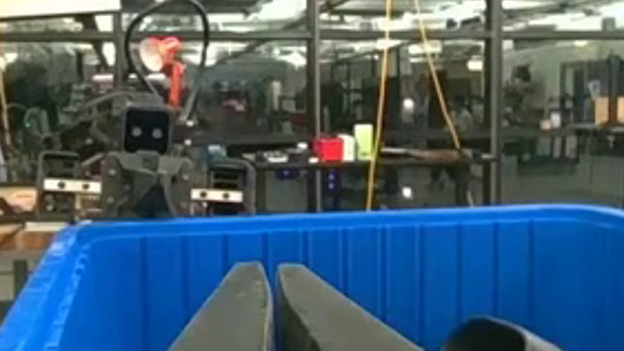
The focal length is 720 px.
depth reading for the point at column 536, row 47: 496 centimetres
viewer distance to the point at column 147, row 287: 55 centimetres
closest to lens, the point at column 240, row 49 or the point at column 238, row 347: The point at column 238, row 347
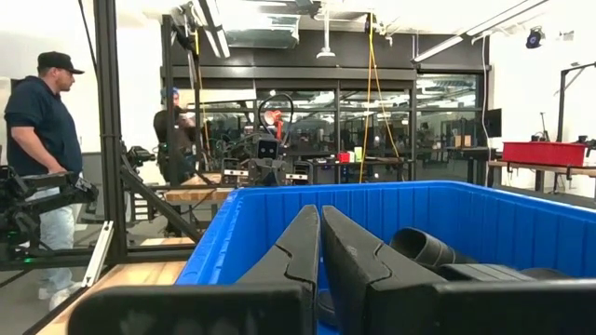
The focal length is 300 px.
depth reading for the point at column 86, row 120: 327 centimetres
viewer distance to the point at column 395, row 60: 468 centimetres
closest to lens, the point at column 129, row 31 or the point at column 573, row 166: The point at column 573, row 166
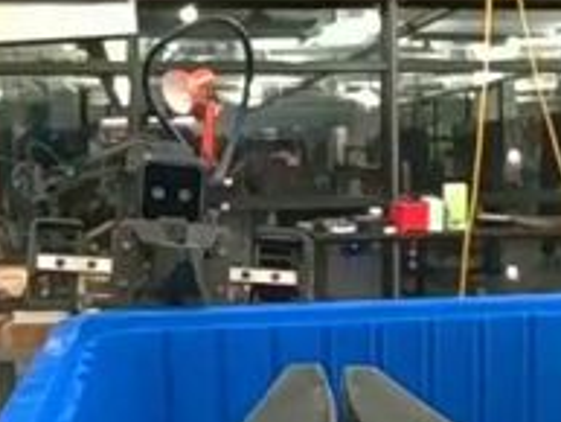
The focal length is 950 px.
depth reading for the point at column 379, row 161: 459 centimetres
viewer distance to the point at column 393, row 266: 372 centimetres
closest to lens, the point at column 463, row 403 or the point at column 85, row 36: The point at column 463, row 403
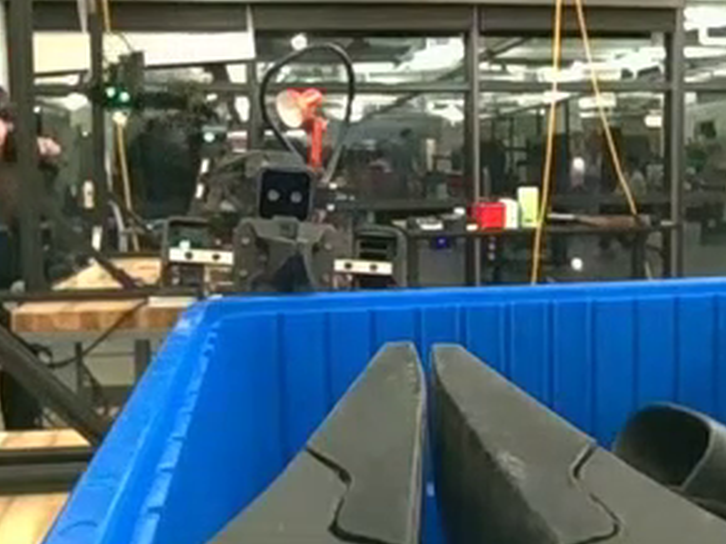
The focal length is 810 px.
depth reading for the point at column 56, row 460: 73 centimetres
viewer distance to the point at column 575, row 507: 7 centimetres
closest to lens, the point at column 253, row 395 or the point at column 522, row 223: The point at column 253, row 395
